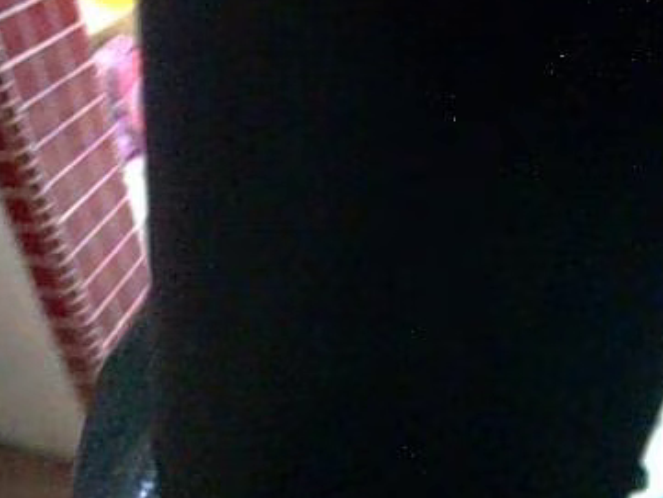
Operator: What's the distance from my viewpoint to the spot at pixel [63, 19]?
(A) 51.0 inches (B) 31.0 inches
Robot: (B)
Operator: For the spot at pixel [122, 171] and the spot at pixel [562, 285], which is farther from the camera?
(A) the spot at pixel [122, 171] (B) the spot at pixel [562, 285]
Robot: (A)
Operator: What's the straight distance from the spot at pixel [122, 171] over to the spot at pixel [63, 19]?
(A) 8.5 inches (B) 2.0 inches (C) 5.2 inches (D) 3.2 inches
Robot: (A)
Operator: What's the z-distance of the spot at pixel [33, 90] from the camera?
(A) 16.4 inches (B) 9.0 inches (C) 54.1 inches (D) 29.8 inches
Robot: (D)
